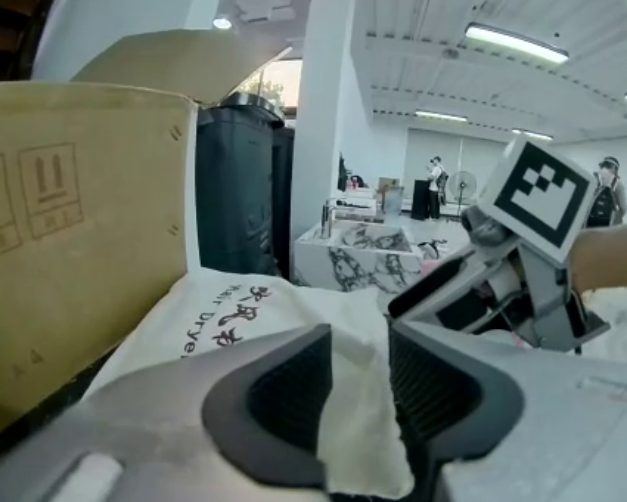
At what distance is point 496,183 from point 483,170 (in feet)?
18.275

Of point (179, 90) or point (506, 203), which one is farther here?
point (179, 90)

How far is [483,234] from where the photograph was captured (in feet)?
0.439

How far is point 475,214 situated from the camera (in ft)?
0.500

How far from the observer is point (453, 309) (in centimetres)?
14.1

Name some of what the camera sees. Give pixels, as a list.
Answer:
- bag (354, 420)

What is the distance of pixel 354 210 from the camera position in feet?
5.084

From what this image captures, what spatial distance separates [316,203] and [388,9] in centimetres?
227.5

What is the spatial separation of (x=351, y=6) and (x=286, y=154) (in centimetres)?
105.1

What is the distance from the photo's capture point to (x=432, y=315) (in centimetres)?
14.5

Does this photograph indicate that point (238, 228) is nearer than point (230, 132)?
No

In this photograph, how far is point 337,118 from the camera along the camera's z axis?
106.2 cm

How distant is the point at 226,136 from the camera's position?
71.1 centimetres

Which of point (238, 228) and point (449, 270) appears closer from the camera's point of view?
point (449, 270)

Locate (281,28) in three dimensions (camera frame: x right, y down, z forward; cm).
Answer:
(-76.9, -387.0, 282.0)

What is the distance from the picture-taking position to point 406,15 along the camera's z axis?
1.388 metres

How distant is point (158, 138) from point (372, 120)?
5437 millimetres

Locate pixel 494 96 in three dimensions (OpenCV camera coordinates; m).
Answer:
(2.941, -2.487, 2.337)
